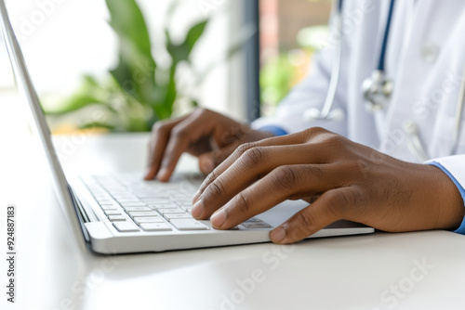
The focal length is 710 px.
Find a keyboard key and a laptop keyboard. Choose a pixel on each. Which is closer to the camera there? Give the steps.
Keyboard key: at (188, 225), depth ≈ 50.4 cm
Laptop keyboard: at (151, 202), depth ≈ 58.2 cm
Compare the depths: 50.4 < 58.2
Closer to the camera: keyboard key
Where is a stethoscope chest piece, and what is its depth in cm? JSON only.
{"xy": [377, 91], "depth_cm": 73.3}
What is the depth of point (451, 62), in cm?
68.0
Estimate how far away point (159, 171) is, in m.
0.763
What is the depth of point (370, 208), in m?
0.513
